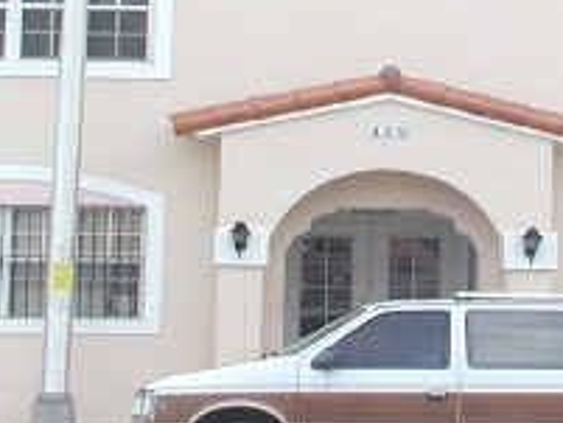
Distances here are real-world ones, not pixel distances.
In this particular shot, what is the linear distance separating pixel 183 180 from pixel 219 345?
1849 millimetres

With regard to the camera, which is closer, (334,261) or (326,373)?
(326,373)

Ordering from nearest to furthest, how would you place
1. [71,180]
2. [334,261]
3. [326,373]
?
1. [326,373]
2. [71,180]
3. [334,261]

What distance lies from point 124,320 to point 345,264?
2678mm

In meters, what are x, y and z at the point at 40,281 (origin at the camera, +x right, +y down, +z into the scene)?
(-2.36, 0.68, 18.13)

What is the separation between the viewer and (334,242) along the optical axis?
19388mm

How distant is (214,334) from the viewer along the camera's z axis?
17.5m

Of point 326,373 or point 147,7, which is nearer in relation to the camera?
point 326,373

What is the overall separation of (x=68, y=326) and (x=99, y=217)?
1744mm

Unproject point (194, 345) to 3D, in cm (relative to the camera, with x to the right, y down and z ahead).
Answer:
(-84, 132, 1793)

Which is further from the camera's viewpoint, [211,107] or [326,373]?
[211,107]

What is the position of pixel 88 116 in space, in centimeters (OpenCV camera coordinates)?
(-191, -96, 1808)

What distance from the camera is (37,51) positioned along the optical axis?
18264 millimetres

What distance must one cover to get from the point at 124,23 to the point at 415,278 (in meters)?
4.15

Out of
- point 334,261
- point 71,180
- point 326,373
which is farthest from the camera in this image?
point 334,261

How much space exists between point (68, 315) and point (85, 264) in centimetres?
151

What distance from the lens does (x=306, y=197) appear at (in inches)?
698

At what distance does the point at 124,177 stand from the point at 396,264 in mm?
3201

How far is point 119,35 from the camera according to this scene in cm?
1827

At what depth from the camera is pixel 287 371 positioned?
13621 millimetres

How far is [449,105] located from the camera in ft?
56.2

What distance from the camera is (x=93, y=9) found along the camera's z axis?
60.0 feet

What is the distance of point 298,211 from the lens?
17.9m
